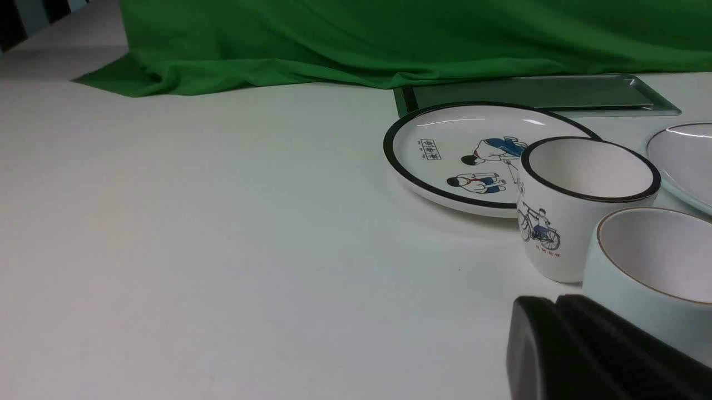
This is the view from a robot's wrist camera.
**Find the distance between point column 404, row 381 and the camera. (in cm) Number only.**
26.6

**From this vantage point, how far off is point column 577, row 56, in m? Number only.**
0.615

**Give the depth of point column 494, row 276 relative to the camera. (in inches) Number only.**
13.0

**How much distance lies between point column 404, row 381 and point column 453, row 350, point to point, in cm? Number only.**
3.5

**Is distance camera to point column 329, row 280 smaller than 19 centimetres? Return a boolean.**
False

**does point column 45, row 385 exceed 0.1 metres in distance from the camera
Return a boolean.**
True

